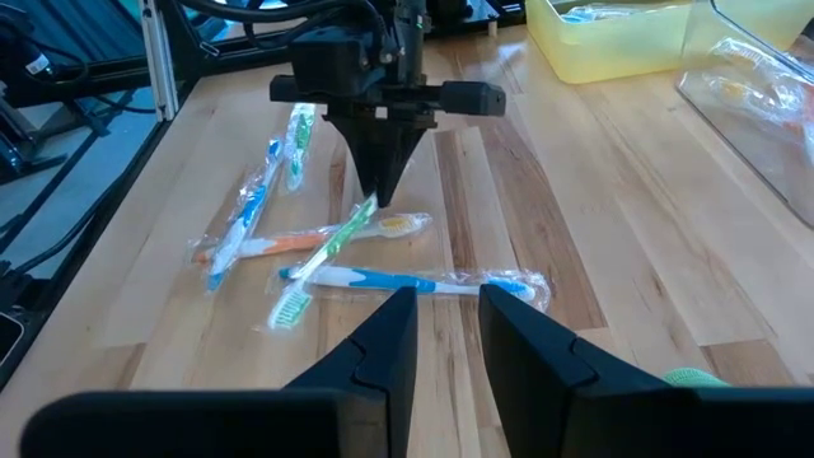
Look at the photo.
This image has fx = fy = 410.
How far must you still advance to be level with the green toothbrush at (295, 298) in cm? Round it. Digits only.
16
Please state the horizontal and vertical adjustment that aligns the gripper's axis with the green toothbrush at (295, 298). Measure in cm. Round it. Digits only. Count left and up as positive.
(10, -9)
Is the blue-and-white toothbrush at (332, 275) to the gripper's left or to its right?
left
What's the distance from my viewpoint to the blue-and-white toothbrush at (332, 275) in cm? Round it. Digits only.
30
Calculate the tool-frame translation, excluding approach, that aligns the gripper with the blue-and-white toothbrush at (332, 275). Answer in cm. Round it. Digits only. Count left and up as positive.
(7, -8)
